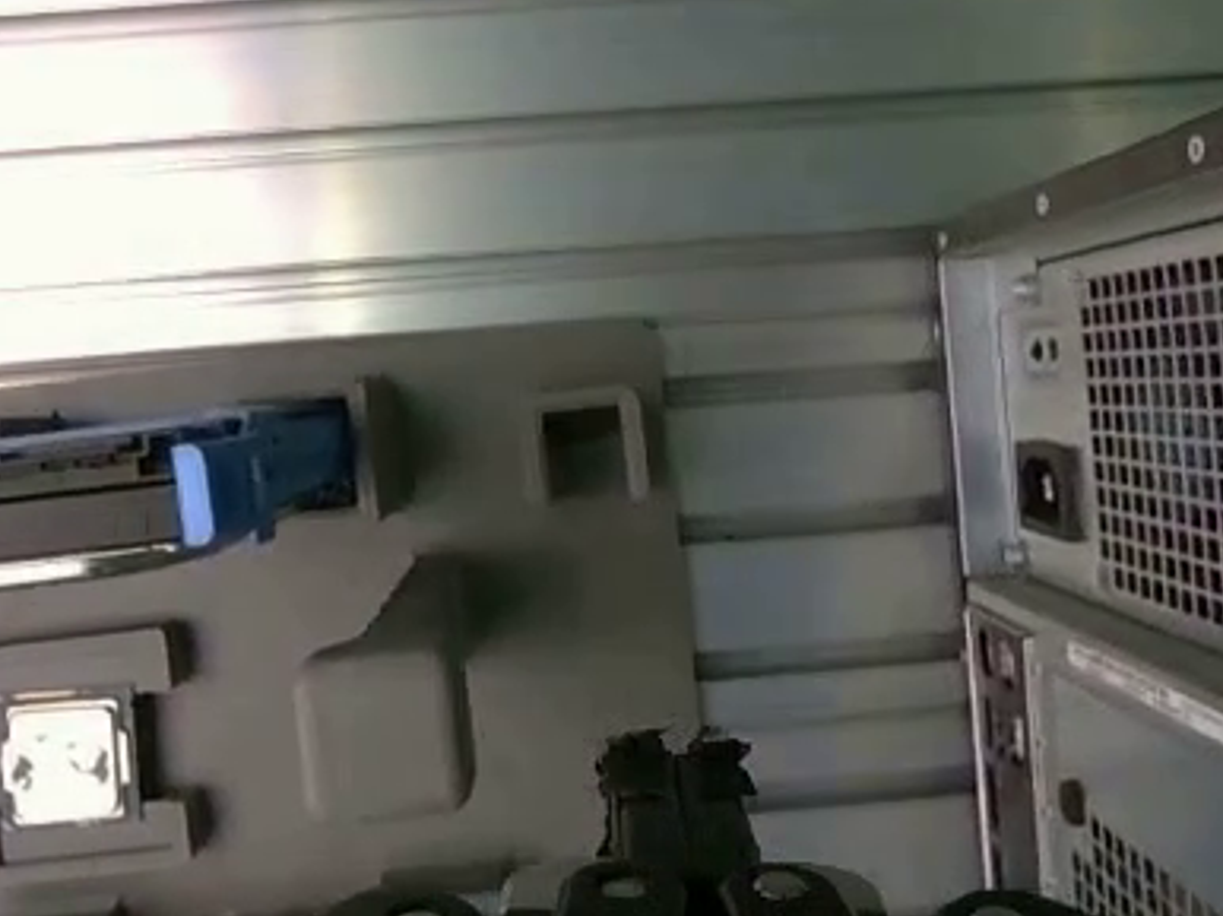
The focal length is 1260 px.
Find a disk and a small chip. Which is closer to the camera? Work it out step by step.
Disk: pixel (17, 492), depth ~ 20.6 cm
Small chip: pixel (64, 755), depth ~ 33.5 cm
Depths: 20.6 < 33.5
Answer: disk
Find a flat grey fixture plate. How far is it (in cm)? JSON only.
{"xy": [492, 622], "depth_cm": 35.4}
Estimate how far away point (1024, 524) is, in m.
0.335
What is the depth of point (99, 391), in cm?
35.2
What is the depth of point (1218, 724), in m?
0.222
